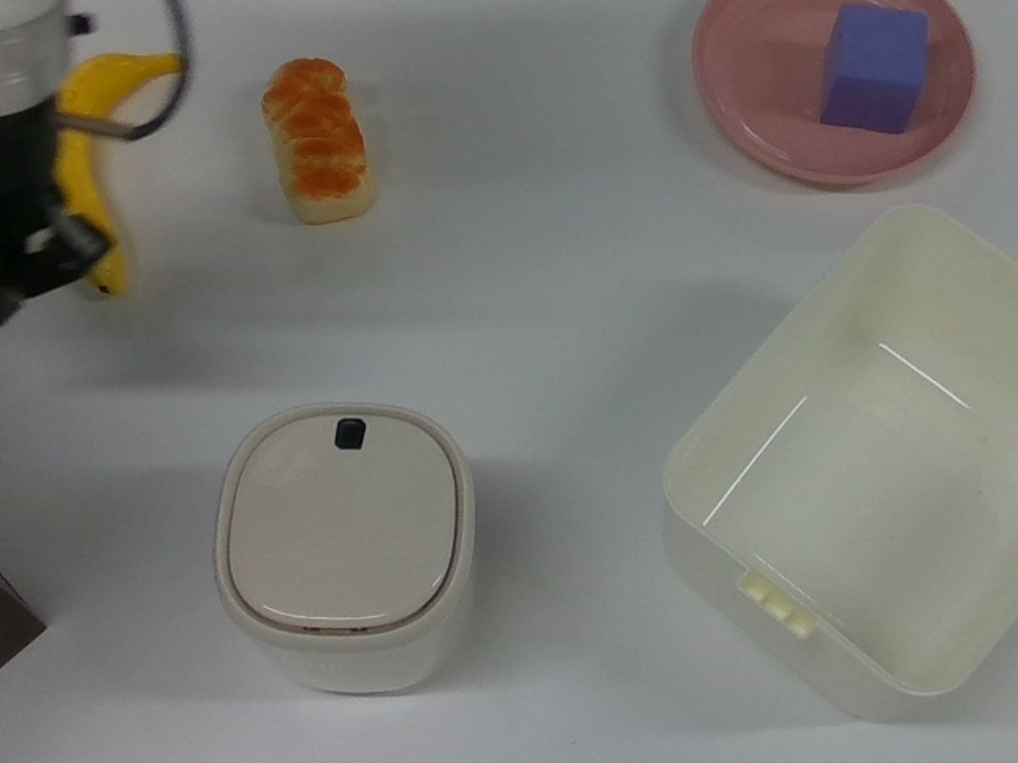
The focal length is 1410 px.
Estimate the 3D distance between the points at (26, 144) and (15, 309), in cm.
14.5
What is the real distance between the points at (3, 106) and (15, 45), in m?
0.034
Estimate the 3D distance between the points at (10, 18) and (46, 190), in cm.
12.0
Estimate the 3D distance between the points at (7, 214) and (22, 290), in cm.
5.4
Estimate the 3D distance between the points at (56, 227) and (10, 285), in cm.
7.2
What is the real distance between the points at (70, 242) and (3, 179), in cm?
5.3
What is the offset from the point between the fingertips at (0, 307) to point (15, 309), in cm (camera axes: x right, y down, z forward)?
1.3, 0.1, -1.4
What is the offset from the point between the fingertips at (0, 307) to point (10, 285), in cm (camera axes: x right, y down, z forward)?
1.8, -1.0, -3.2
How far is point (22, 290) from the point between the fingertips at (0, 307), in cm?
5.7
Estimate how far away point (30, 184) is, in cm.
64.9
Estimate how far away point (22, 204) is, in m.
0.660
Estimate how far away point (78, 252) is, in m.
0.681
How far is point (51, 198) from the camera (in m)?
0.673
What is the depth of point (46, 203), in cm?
67.1
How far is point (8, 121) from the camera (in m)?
0.615
